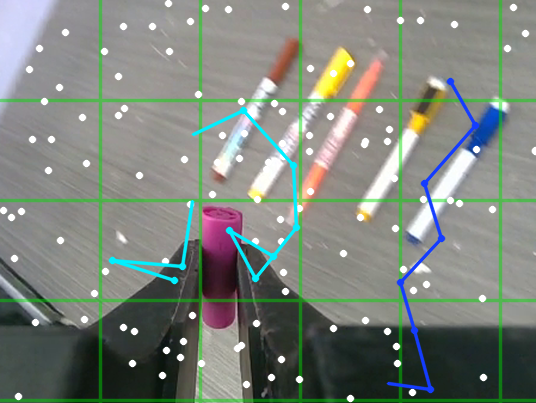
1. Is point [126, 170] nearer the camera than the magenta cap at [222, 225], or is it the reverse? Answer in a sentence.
The magenta cap at [222, 225] is nearer the lens.
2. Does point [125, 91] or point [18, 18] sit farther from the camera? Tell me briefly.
Point [18, 18], I'd say.
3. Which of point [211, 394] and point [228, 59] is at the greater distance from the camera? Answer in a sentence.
My answer is point [228, 59].
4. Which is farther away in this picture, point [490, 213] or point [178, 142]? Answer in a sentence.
It's point [178, 142].
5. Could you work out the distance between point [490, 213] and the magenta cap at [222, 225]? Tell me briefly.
Estimated: 24.1 cm.
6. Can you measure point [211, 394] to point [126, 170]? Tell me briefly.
About 23.6 cm.
